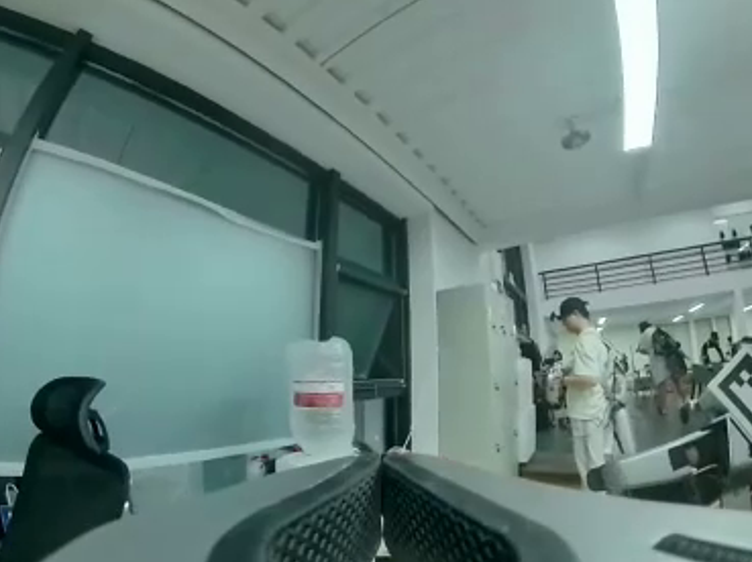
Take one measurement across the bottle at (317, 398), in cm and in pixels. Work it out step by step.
Physical span ≈ 22.5 cm
Opposite edges: (291, 399), (350, 397)
Apparent span = √((350 − 291)² + (399 − 397)²) = 59 px
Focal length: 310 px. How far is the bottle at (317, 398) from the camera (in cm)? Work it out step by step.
Distance = focal length × physical span ÷ apparent span = 310 × 22.5 ÷ 59 = 118.2 cm
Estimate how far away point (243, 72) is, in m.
1.227
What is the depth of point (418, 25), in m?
1.240
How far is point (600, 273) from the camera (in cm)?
639.3
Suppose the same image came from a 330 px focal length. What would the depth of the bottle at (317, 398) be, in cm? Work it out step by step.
Distance = focal length × physical span ÷ apparent span = 330 × 22.5 ÷ 59 = 125.8 cm
